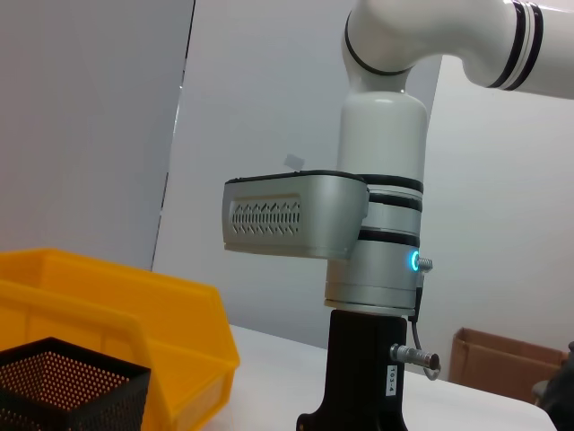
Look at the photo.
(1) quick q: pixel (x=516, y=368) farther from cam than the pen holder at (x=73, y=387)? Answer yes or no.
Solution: Yes.
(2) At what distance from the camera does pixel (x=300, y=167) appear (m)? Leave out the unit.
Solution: 0.877
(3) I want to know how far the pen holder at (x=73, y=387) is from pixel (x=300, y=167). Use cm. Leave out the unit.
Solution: 60.3
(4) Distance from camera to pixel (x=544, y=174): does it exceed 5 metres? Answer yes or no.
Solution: No.
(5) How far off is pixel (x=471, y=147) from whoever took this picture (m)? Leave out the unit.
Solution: 2.862
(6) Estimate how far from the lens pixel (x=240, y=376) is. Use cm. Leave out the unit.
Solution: 62.9
